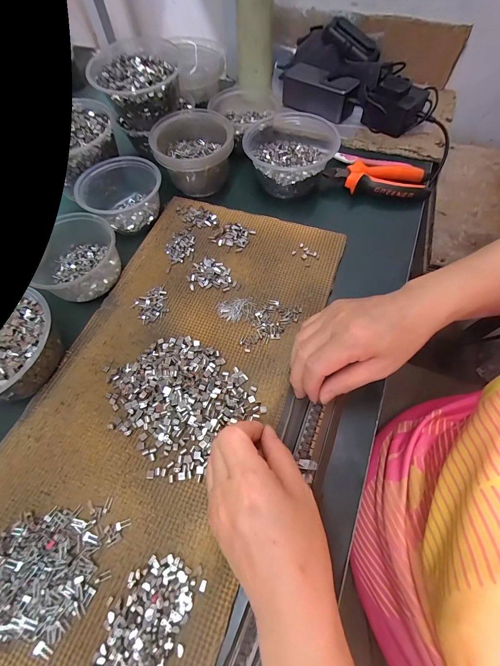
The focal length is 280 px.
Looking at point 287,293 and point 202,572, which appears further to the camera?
point 287,293

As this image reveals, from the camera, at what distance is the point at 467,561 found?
163 mm

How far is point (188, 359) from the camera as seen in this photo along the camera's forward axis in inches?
12.15

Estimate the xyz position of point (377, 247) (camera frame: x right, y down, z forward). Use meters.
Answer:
(0.223, -0.150, 0.494)

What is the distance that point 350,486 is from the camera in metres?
0.26

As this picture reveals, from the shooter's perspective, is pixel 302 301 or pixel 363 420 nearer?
pixel 363 420

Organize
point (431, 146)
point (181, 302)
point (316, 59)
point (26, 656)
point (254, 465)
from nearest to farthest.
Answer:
point (254, 465) → point (26, 656) → point (181, 302) → point (431, 146) → point (316, 59)

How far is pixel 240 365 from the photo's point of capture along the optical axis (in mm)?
309

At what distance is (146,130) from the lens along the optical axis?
43.7cm

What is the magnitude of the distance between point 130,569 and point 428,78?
0.89 m

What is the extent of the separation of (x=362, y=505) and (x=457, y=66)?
0.75 metres

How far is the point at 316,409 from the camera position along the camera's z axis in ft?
0.88

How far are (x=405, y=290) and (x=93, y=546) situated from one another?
1.153 feet

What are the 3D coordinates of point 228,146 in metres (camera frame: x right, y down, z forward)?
(-0.030, -0.257, 0.388)

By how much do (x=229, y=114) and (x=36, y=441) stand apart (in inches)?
22.27

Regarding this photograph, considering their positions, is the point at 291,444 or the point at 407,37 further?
the point at 407,37

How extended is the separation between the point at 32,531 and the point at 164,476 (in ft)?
0.38

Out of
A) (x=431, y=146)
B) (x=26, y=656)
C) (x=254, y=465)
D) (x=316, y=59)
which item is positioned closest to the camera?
(x=254, y=465)

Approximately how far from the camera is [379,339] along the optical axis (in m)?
0.23

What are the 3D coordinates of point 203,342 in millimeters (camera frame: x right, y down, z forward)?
(-53, 11, 324)

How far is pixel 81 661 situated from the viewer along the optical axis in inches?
8.17

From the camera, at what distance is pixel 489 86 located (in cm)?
51.0
